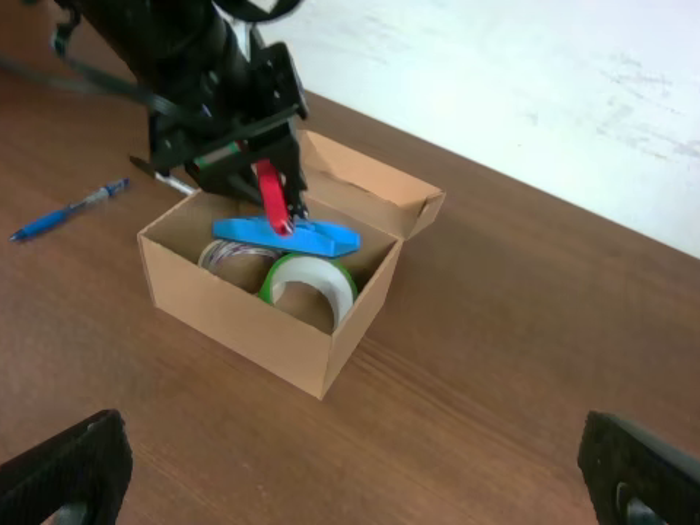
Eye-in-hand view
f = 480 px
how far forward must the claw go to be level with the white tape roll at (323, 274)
34.2 centimeters
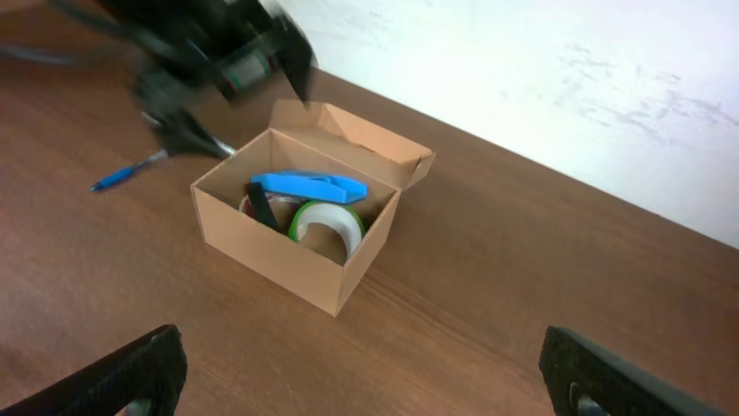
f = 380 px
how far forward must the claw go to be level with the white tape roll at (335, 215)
34.1 centimeters
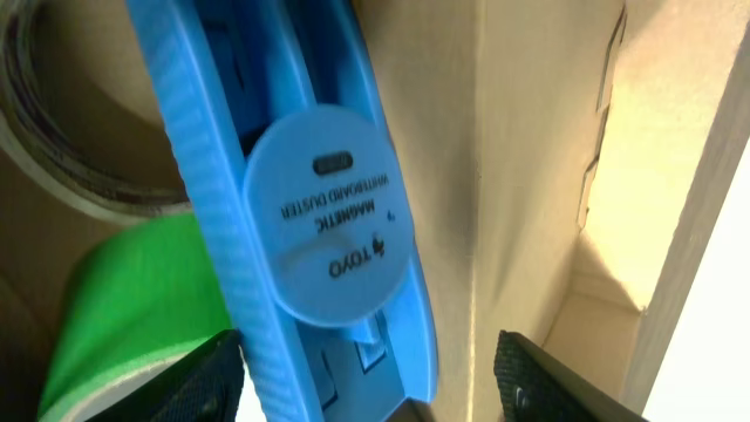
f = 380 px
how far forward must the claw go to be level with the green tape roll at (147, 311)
0.9 centimeters
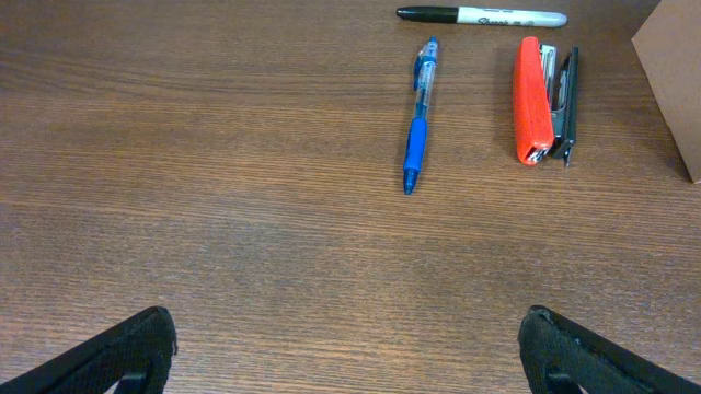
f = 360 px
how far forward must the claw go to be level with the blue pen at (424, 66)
21.3 centimeters
